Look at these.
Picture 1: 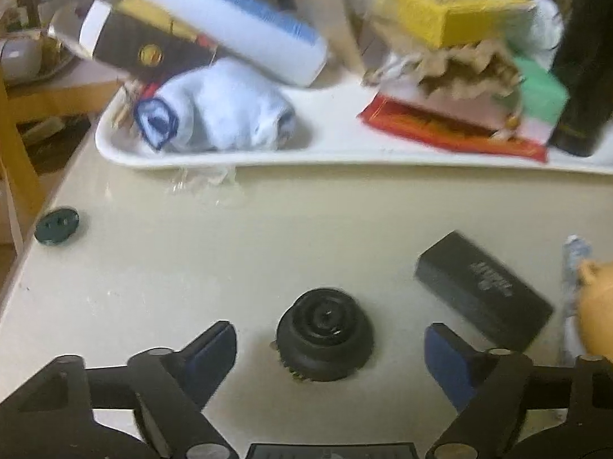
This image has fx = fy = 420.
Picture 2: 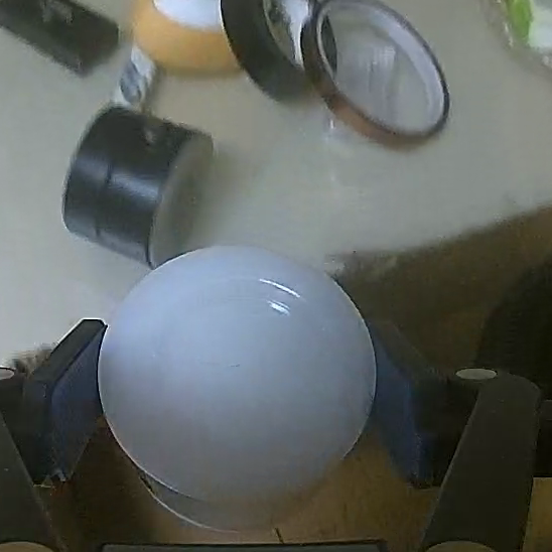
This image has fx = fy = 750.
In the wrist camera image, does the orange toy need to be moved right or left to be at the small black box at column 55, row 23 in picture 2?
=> left
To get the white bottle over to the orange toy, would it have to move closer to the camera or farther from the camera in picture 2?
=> farther
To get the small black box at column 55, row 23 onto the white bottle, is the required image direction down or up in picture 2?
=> down
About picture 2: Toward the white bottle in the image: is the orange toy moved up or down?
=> down
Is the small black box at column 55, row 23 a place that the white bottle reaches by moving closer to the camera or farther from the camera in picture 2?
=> farther
